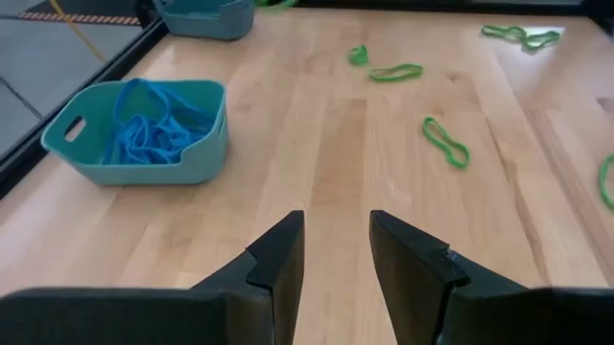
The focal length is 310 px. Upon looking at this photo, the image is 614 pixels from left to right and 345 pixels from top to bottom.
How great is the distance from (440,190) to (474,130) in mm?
104

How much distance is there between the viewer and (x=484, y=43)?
48.1 centimetres

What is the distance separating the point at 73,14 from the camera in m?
2.785

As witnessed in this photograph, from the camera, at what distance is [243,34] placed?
51.4 cm

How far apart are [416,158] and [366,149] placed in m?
0.053

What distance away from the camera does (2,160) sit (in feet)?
1.029

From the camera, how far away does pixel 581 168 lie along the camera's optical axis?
0.309 m

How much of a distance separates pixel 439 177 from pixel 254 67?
11.86 inches

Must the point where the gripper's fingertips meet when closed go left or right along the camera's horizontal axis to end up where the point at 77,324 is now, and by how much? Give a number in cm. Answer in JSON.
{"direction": "left", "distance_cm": 3.7}

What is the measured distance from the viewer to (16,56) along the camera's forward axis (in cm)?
234.3

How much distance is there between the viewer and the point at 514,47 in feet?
1.548

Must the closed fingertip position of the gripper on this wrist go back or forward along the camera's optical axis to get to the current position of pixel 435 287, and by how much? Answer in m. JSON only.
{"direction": "back", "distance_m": 0.047}

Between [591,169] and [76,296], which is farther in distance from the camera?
[591,169]

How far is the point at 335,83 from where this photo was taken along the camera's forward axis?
41.9cm

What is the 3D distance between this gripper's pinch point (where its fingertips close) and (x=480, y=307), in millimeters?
63

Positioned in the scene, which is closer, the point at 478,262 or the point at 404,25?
the point at 478,262

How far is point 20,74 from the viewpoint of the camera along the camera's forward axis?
2162mm

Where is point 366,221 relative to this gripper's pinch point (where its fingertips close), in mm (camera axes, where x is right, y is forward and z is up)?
(40, 166, -22)

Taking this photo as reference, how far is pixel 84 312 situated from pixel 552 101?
0.488m

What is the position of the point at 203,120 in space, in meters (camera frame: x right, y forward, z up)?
(-0.116, 0.341, 0.061)

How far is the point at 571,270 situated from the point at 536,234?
0.113ft

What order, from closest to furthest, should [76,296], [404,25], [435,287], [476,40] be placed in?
[76,296], [435,287], [476,40], [404,25]

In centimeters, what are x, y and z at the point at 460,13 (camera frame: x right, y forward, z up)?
(27.1, 55.4, 29.1)

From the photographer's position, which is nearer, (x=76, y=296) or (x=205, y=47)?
(x=76, y=296)

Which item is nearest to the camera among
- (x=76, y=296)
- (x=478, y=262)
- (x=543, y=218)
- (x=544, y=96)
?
(x=76, y=296)

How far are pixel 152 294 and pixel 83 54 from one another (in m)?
3.007

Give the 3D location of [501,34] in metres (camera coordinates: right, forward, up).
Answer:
(0.311, 0.499, 0.230)
